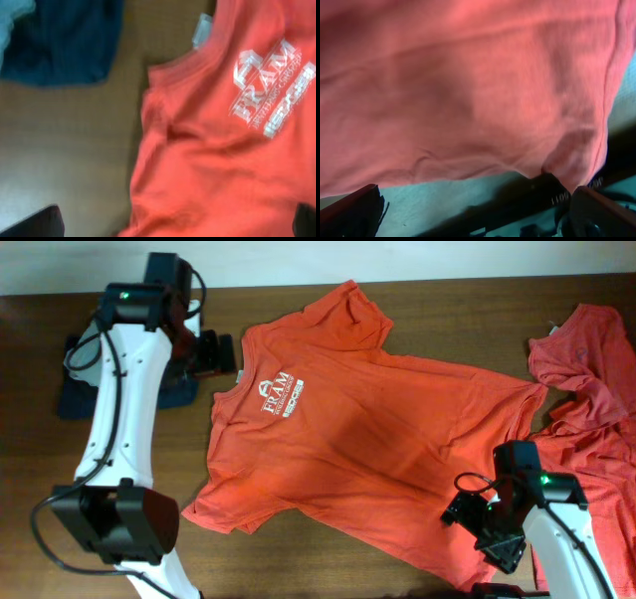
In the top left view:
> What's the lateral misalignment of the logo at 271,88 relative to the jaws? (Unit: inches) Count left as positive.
-4.4
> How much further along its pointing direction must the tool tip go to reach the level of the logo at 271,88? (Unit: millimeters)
212
